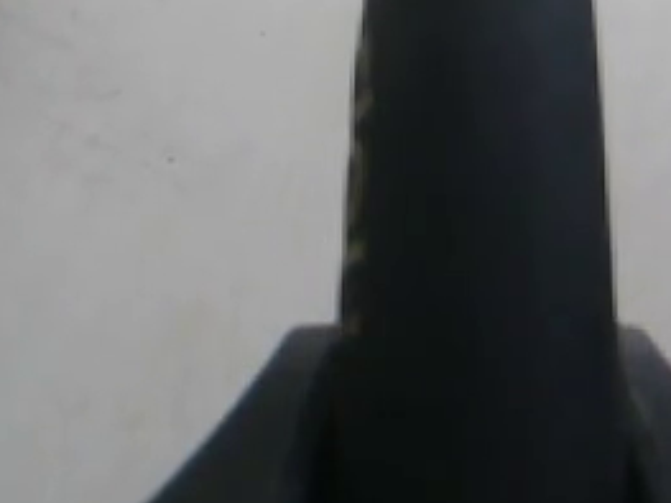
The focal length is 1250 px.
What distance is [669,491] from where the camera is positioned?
0.284ft

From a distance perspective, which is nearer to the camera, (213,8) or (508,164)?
(508,164)

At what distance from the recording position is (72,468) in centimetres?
26.8

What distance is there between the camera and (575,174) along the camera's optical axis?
0.308ft

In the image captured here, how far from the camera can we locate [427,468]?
88 millimetres

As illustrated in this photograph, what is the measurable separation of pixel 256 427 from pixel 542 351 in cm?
2.2

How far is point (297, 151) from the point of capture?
29.6cm

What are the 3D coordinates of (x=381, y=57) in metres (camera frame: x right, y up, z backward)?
(0.004, 0.015, -0.098)

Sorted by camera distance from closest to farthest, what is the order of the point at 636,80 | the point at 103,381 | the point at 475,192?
the point at 475,192 → the point at 103,381 → the point at 636,80

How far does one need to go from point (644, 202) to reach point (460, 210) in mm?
229

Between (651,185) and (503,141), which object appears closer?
(503,141)

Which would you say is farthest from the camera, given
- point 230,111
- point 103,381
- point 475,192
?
point 230,111

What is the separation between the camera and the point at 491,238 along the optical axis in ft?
0.30

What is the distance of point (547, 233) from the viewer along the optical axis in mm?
91

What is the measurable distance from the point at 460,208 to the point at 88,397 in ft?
0.63

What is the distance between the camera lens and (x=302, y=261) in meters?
0.29

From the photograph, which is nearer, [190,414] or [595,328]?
[595,328]

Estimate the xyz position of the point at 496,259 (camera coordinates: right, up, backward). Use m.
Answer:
(0.011, -0.001, -0.090)

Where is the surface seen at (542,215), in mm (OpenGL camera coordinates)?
(15, 3, -91)

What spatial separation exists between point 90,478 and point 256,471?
0.607 feet

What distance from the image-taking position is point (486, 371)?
88mm

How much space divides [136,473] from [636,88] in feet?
0.50

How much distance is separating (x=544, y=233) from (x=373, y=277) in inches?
0.51
